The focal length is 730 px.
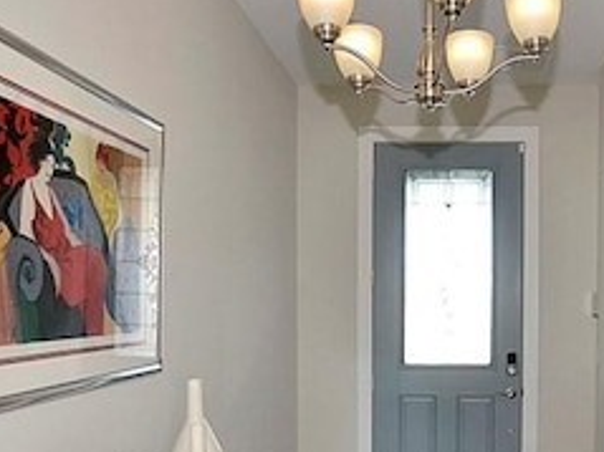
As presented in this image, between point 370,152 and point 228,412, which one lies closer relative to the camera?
point 228,412

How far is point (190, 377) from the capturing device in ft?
8.14

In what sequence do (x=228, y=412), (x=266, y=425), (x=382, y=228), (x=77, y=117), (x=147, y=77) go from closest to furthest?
(x=77, y=117)
(x=147, y=77)
(x=228, y=412)
(x=266, y=425)
(x=382, y=228)

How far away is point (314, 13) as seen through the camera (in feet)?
5.26

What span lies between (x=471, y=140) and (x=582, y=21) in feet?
3.60

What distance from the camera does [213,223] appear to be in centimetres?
278

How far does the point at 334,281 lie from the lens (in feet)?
13.7

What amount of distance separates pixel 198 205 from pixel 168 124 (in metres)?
0.34

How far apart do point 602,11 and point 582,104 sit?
1062 mm

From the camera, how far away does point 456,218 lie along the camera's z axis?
406 cm

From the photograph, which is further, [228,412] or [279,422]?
[279,422]

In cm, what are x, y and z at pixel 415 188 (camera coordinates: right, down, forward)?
(66, -21, 413)

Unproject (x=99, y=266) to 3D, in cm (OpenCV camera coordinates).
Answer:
(-47, 11, 189)

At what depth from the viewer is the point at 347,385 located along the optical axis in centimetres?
410

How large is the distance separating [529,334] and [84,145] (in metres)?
2.78

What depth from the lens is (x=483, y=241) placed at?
401cm

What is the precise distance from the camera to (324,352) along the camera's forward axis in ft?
13.6

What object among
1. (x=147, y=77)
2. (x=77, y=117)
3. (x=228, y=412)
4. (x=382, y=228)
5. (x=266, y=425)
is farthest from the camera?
(x=382, y=228)

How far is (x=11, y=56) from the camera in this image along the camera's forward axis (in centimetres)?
159

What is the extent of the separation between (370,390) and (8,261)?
2.82 metres

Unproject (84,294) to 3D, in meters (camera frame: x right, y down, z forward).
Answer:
(-0.49, 0.17, 1.82)

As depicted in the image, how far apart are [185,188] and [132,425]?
0.82m

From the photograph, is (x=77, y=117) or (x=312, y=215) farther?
(x=312, y=215)
